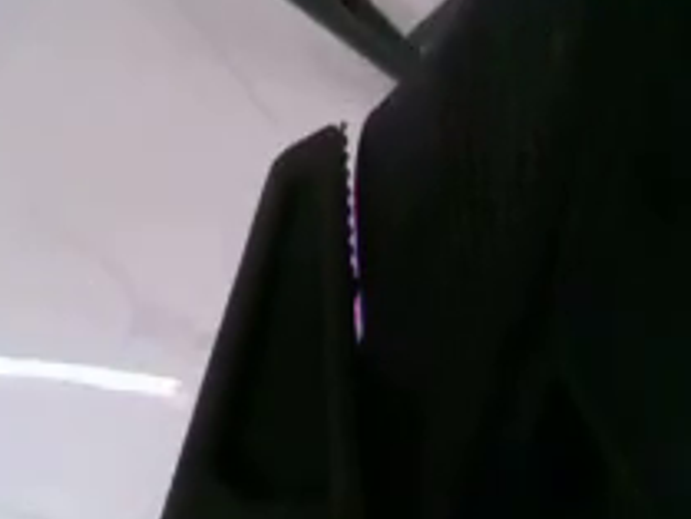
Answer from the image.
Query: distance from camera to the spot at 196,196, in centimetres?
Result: 123.4 cm
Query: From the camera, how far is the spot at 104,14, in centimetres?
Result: 133.1 cm
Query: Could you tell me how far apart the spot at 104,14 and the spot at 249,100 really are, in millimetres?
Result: 255 mm
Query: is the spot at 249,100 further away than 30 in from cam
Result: Yep
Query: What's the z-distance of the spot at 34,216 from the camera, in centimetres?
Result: 132.0 cm
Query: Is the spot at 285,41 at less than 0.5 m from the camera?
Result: Nope
